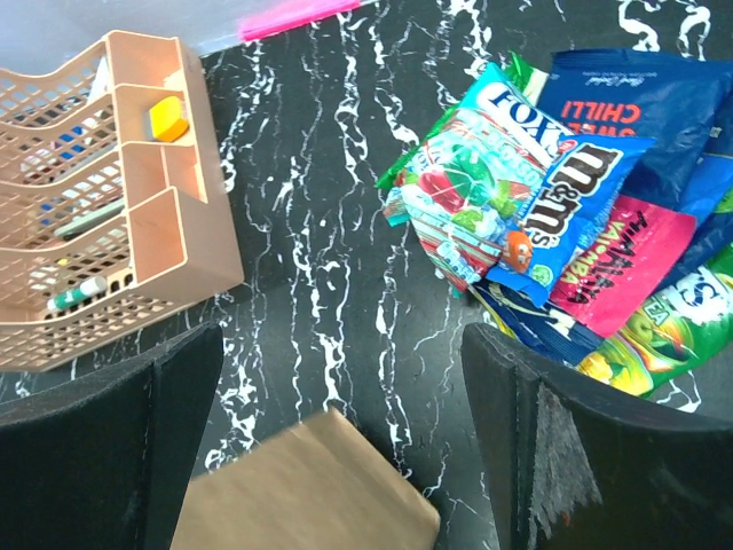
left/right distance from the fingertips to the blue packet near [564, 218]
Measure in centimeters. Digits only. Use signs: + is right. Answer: 14.0
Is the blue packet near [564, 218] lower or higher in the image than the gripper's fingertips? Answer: higher
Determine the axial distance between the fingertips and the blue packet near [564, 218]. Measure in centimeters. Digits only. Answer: 13.5
